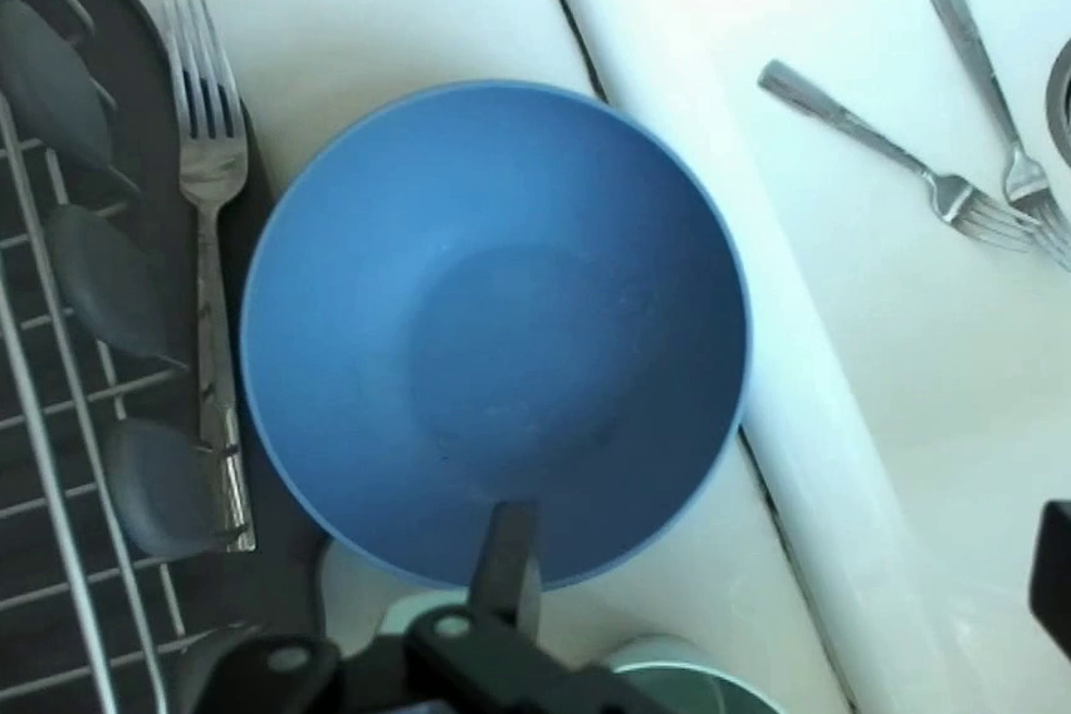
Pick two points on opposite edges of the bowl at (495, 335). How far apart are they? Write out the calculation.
Real size ~ 16.4 cm
Edge pixels: (240, 331), (749, 337)
Size in pixels = sqrt((749 - 240)**2 + (337 - 331)**2) = 509 px
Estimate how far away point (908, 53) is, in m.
0.550
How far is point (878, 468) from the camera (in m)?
0.352
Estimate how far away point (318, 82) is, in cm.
36.7
